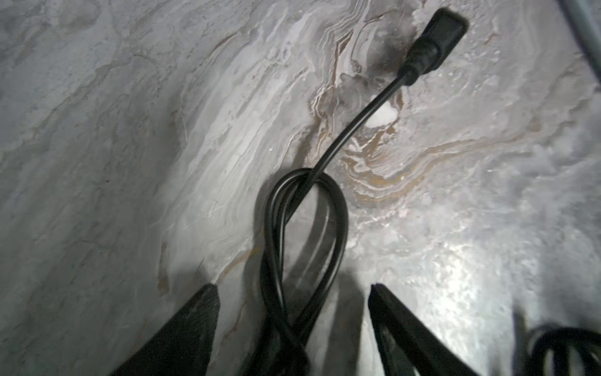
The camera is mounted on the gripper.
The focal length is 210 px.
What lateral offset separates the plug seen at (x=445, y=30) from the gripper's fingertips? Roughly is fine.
8 centimetres to the right.
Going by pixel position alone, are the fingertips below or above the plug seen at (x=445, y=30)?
Below.
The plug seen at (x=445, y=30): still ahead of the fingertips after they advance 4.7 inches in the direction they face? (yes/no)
No.
